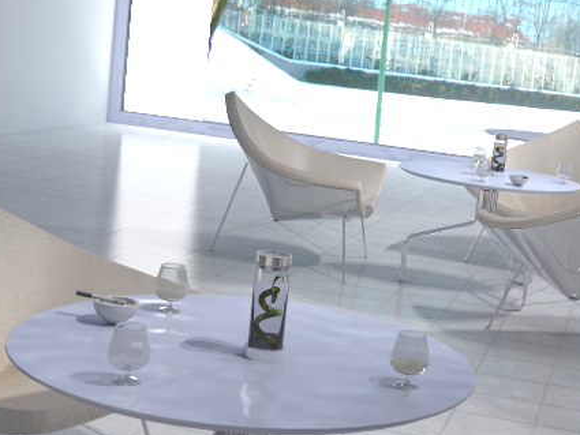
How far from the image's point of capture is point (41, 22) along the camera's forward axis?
9.83 metres

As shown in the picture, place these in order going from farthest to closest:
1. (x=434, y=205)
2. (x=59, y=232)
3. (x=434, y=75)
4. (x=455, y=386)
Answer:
(x=434, y=75) → (x=434, y=205) → (x=59, y=232) → (x=455, y=386)

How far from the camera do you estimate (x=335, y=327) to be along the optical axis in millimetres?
2390

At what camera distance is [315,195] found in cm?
526

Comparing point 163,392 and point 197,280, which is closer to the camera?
point 163,392

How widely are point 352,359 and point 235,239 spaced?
397 centimetres

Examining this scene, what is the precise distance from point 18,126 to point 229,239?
4.12 m

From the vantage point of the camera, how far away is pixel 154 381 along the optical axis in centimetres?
195

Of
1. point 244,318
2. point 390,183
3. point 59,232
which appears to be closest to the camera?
point 244,318

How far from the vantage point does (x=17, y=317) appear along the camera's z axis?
2922 mm

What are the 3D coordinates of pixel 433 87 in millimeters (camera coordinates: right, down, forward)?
(1427, -1291, 11971)

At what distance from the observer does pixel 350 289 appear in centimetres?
522

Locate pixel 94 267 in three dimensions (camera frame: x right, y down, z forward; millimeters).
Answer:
(-472, 123, 3002)

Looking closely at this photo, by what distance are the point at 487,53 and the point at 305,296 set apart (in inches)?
287

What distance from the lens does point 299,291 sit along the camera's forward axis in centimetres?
510

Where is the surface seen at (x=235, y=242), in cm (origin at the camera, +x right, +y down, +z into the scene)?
(-27, 12, 605)

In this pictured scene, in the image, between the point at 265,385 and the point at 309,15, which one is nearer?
the point at 265,385

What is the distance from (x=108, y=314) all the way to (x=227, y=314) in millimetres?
275

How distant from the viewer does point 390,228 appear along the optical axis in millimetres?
6928

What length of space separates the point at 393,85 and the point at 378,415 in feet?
34.0

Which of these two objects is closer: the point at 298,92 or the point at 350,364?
the point at 350,364

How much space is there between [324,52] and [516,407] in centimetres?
879

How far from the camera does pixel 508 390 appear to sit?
3.93 meters
